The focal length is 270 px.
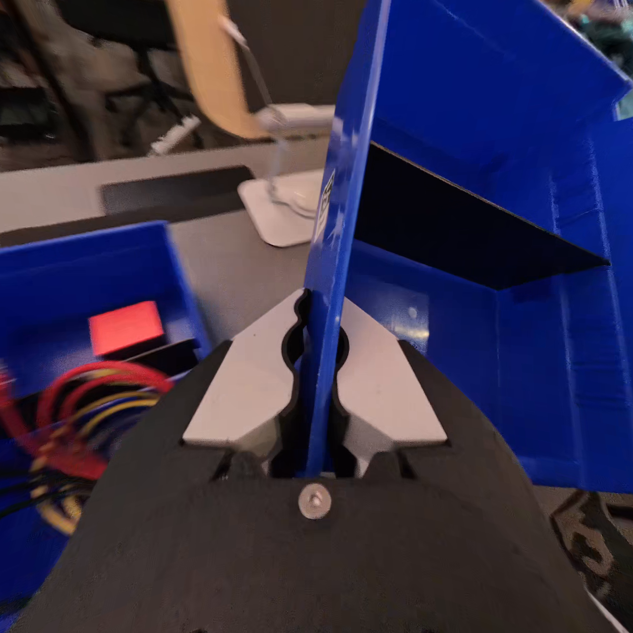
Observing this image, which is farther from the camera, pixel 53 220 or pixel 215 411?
pixel 53 220

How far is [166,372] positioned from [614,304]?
0.38 metres

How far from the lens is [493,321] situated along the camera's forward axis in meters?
0.23

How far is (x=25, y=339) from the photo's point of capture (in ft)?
1.00

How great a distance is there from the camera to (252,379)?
79 mm

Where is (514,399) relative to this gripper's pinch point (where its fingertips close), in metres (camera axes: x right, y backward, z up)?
(0.157, -0.060, -0.081)

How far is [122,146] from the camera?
1534 mm

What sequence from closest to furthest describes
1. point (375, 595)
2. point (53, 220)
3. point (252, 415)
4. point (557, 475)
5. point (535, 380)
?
point (375, 595)
point (252, 415)
point (557, 475)
point (535, 380)
point (53, 220)

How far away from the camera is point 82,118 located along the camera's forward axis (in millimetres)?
1594

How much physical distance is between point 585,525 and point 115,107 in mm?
2596

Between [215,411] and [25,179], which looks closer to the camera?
[215,411]

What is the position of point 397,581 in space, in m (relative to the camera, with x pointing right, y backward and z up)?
(0.012, -0.040, -0.040)

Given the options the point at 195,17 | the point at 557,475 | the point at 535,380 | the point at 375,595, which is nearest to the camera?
the point at 375,595

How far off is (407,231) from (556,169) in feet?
0.52

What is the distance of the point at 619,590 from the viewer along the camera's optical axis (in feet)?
0.95

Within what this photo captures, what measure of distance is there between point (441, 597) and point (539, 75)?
312mm

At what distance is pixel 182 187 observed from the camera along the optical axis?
1.540 ft

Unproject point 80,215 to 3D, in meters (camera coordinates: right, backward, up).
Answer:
(-0.361, -0.406, 0.155)

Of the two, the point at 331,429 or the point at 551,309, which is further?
the point at 551,309

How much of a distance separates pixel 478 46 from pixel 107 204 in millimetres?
508

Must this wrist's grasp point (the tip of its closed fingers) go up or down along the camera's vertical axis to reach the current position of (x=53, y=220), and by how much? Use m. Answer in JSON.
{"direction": "up", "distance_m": 0.127}

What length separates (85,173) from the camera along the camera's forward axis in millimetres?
450

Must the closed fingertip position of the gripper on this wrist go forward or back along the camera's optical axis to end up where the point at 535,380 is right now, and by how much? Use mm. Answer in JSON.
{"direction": "forward", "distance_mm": 51}

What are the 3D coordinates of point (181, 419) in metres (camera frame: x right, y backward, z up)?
(-0.035, -0.068, -0.026)

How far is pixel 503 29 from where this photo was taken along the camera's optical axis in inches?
7.10

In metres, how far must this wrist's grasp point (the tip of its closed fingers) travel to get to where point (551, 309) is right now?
0.19

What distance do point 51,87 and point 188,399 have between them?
2092 millimetres
